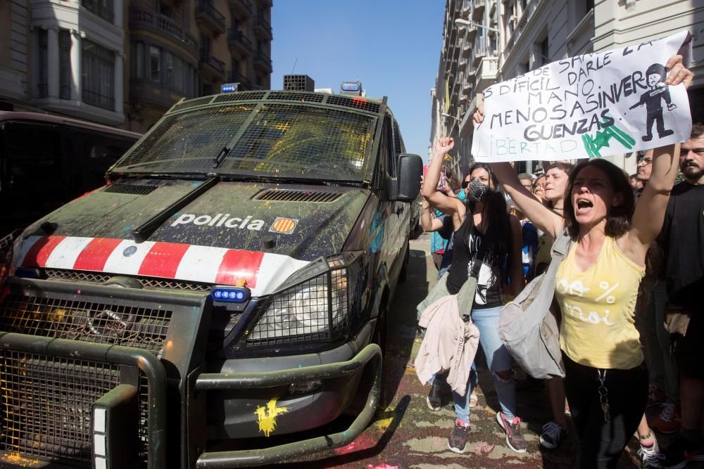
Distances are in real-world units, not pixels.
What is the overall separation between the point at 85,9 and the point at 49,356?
2052 cm

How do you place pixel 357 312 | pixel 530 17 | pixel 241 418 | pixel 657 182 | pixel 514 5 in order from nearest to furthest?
1. pixel 657 182
2. pixel 241 418
3. pixel 357 312
4. pixel 530 17
5. pixel 514 5

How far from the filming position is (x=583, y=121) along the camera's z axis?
236 cm

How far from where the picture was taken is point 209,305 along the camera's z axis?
2105mm

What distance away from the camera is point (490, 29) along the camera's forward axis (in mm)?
25406

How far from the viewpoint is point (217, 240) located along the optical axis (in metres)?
2.55

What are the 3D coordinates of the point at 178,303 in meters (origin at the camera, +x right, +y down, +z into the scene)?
(-0.79, 0.32, 2.10)

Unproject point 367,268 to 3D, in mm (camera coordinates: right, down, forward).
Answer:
(97, 221, 2938)

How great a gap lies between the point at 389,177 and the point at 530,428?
7.15 ft

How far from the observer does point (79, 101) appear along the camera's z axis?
690 inches

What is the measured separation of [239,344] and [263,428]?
0.42m

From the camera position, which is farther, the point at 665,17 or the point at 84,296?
the point at 665,17

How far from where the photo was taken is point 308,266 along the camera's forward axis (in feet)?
7.84

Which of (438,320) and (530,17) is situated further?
(530,17)

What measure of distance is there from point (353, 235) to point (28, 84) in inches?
752

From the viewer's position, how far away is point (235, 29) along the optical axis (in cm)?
3278

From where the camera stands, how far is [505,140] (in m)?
2.68

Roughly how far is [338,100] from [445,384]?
2706 millimetres

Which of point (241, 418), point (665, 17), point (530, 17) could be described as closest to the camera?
point (241, 418)

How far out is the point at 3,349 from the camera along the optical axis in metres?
2.03

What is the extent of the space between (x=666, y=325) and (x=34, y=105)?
20.1m

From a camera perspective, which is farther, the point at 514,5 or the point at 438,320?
the point at 514,5

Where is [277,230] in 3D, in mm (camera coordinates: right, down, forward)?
(-429, -24, 2654)
